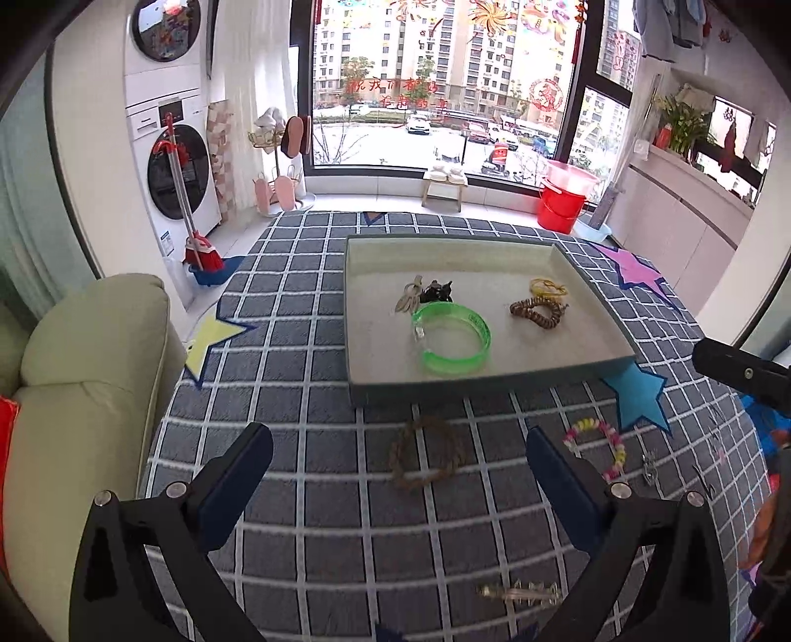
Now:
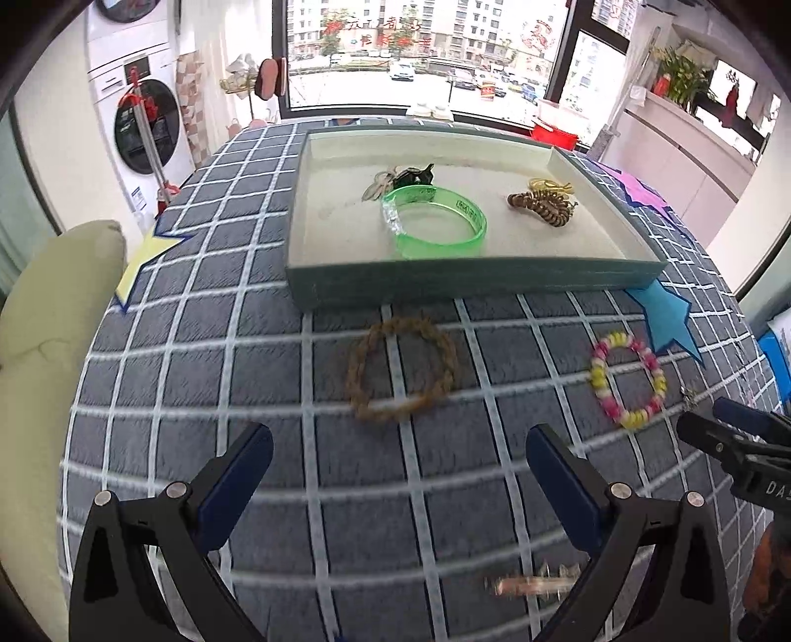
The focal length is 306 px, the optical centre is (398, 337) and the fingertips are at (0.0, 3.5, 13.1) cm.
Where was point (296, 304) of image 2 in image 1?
[352, 403]
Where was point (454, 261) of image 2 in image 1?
[464, 382]
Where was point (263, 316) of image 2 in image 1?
[326, 409]
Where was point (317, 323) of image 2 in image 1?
[367, 416]
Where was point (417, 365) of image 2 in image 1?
[436, 450]
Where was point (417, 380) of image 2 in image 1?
[435, 460]
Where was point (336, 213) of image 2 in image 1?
[376, 324]
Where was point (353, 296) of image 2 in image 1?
[392, 398]
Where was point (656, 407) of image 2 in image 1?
[615, 474]
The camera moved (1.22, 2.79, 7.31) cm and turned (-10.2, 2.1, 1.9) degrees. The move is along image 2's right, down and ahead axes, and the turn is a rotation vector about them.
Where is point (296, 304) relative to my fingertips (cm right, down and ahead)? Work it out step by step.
Same point in image 1: (352, 403)
Lens distortion: too large to triangulate
Depth ≈ 15.3 cm
Right of the camera ≈ -5.3 cm
Down from the camera ≈ -1.7 cm
Offset = (right, down, depth) - fingertips = (-5.3, -1.7, 15.3) - (0.0, 3.5, 13.1) = (-5.3, -5.2, 2.2) cm
Is that point where the fingertips would close? no
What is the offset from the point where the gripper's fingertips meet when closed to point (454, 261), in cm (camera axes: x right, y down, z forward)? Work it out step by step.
Same point in image 1: (464, 382)
Lens distortion: small
With the camera's turn undone = (464, 382) rotated by (10.2, -2.1, -1.9) degrees = (452, 325)
Parallax in y = 325 - 261 = 64 px
Pixels from centre = 325 - 337 = -12 px
Depth = (focal length · move down - pixels from centre · move ahead) / parallax = (306 · 2.79 - (-12) · 7.31) / 64 = (853.74 - (-87.72)) / 64 = 941.46 / 64 = 14.7 cm
Right of the camera ≈ 2.8 cm
Down from the camera ≈ -3.8 cm
Offset = (right, down, depth) - fingertips = (2.8, -3.8, 14.7) - (0.0, 3.5, 13.1) = (2.8, -7.3, 1.6) cm
Is that point where the fingertips would close? no
